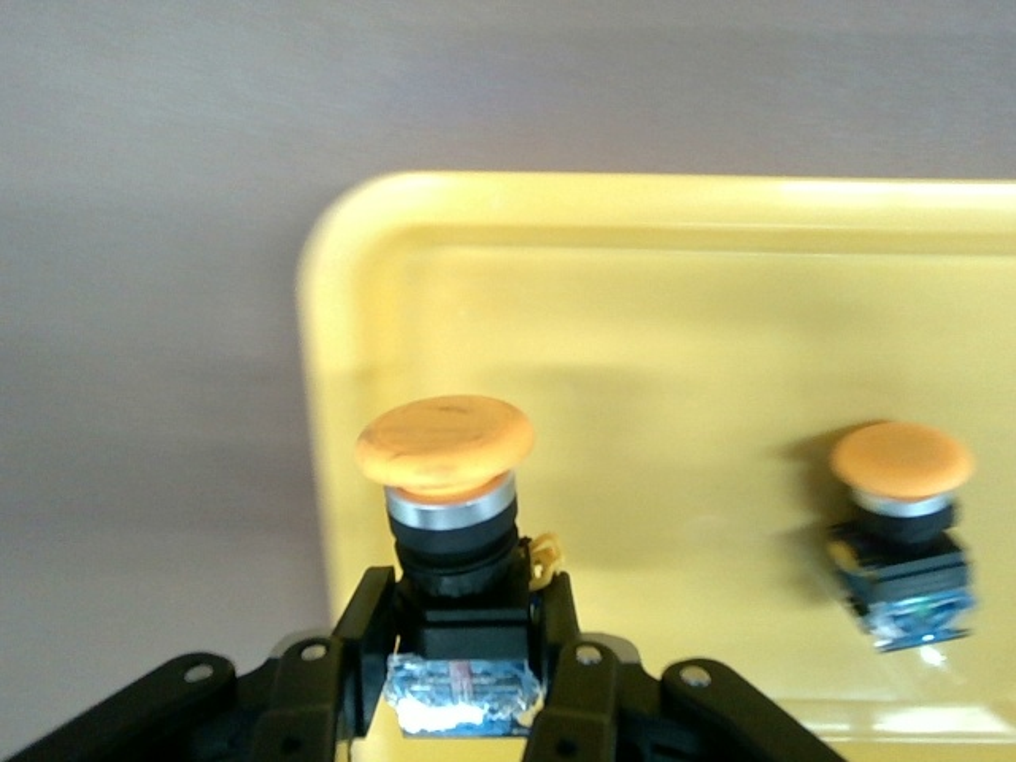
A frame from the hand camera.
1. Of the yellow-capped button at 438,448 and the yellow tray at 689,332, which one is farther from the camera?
yellow tray
